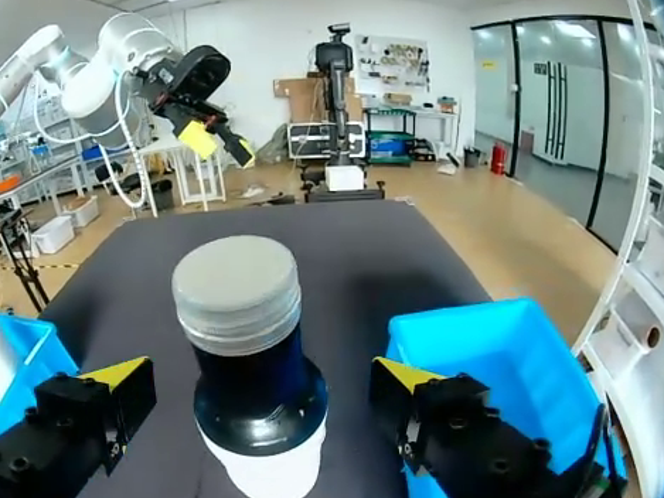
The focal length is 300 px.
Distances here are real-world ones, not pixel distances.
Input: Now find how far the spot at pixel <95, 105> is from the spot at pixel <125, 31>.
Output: The distance is about 5.3 inches.
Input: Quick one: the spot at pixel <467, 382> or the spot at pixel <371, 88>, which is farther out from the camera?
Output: It's the spot at pixel <371, 88>.
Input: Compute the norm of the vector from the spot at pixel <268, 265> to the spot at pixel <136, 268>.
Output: That's roughly 17.7 inches.
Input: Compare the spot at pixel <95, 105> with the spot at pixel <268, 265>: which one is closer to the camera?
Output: The spot at pixel <268, 265>, by the look of it.
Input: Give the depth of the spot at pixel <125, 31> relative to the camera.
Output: The camera is 11.5 inches from the spot at pixel <125, 31>.
